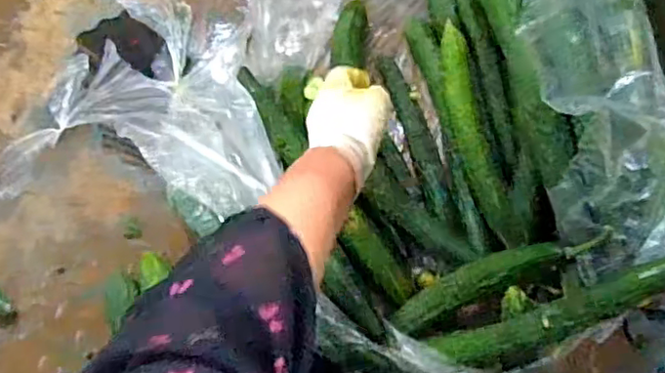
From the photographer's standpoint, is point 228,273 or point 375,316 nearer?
point 228,273

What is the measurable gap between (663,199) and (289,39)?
1.463 ft

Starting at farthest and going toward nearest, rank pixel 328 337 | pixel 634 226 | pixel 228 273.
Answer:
1. pixel 328 337
2. pixel 634 226
3. pixel 228 273

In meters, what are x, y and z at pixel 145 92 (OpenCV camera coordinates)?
(-0.220, -0.112, 0.712)

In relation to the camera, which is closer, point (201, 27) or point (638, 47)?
point (638, 47)

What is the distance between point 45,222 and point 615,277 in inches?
24.72

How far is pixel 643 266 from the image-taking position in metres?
0.503

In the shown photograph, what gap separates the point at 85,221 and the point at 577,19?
582mm

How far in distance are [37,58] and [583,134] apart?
2.227 ft

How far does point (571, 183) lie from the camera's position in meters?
0.531

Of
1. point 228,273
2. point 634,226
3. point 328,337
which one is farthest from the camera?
point 328,337

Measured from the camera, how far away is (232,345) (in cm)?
33.1

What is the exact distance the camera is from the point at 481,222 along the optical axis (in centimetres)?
64.9

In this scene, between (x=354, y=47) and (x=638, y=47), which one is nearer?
(x=638, y=47)

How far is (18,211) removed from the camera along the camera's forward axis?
735 mm

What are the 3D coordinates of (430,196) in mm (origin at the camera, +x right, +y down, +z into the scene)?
(110, 11, 669)

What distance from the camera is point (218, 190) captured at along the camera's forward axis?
0.634 m

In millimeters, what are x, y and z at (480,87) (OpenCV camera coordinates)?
(168, -112, 672)

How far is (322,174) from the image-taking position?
17.94 inches

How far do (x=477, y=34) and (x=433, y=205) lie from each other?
194mm

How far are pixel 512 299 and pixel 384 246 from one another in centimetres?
14.9

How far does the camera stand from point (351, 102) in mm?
526

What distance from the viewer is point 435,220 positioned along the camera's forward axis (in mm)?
657
